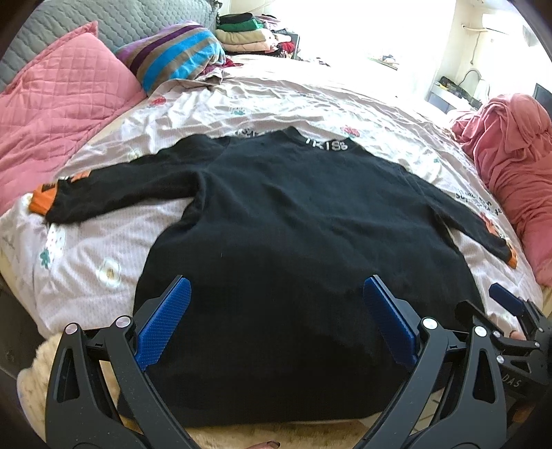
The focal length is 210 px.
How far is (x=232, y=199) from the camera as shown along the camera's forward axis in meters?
0.249

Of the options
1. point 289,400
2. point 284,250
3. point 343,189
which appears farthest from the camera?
point 343,189

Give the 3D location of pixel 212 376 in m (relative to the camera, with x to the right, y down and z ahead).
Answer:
(-0.049, 0.120, 0.127)

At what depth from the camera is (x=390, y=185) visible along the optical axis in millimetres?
344

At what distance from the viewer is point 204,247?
188mm

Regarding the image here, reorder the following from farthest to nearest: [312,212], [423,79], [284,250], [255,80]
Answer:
[423,79] > [255,80] > [312,212] > [284,250]

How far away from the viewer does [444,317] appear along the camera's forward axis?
0.175m

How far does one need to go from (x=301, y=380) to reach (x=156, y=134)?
0.464m

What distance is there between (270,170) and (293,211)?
9.1cm

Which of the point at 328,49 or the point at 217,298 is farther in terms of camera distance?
the point at 328,49

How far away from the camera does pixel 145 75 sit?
1.648 ft

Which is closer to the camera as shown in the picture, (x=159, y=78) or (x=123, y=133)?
(x=123, y=133)

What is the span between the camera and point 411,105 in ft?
3.352

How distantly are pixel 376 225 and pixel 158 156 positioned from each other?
13.92 inches

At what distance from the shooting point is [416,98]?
1.273m

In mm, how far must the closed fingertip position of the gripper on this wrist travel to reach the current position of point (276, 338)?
63

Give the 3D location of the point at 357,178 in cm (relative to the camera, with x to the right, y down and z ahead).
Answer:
(14.1, -7.2, 34.1)

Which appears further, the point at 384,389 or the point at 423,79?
the point at 423,79

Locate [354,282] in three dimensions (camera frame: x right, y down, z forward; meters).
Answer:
(0.077, 0.060, 0.192)

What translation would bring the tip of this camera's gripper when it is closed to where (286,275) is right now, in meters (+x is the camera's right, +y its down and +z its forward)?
(0.010, 0.014, 0.057)

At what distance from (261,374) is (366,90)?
1321mm

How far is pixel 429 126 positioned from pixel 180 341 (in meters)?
1.036

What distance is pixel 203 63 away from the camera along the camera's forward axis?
0.637 meters

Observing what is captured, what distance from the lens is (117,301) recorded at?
5.63 inches

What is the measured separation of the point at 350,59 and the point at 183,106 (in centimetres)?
267.2

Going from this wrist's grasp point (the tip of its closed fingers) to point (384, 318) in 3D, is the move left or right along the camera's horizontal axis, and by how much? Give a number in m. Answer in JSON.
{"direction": "right", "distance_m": 0.052}

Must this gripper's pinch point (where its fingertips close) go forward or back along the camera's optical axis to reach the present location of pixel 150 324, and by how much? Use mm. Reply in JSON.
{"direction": "back", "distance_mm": 63}
